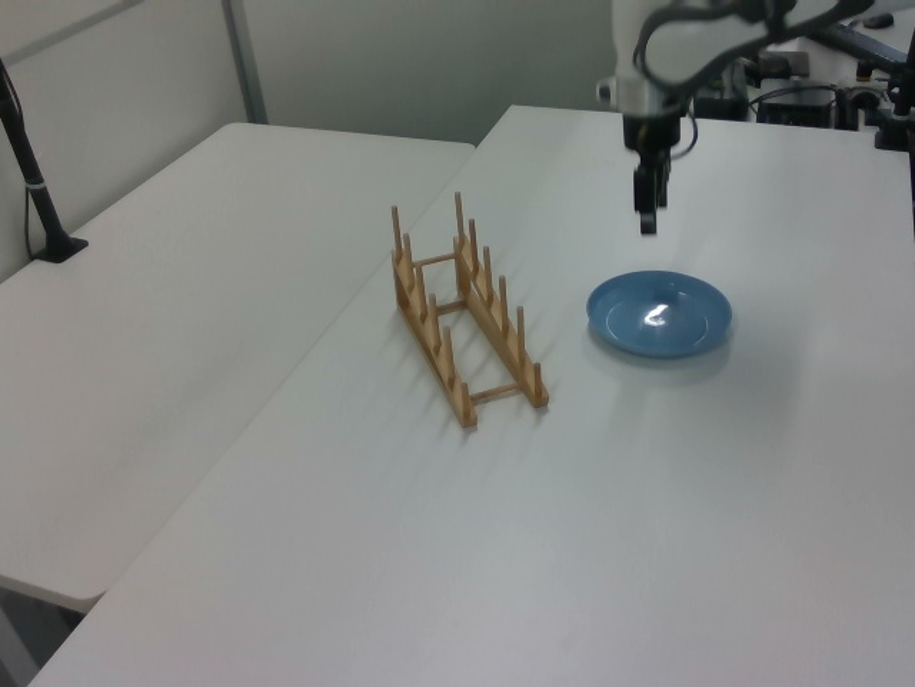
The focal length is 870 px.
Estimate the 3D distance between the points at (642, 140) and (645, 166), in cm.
3.4
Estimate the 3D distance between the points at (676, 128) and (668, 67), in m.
0.180
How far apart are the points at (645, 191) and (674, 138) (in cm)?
8.0
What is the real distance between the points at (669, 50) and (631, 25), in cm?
12.4
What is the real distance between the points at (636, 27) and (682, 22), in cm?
12.1
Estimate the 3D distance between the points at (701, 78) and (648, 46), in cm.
7.0
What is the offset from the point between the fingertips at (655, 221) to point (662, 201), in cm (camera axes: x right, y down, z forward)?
1.7, -3.3, 2.7
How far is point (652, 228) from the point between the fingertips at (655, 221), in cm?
5.8
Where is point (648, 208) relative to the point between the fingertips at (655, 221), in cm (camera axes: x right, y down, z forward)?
-2.9, -0.5, -8.4
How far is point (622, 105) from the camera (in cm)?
115.0
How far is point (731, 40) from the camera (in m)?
0.950
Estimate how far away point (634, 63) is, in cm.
110.7
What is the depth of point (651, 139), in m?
1.155
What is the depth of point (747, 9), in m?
0.929
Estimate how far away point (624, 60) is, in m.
1.118
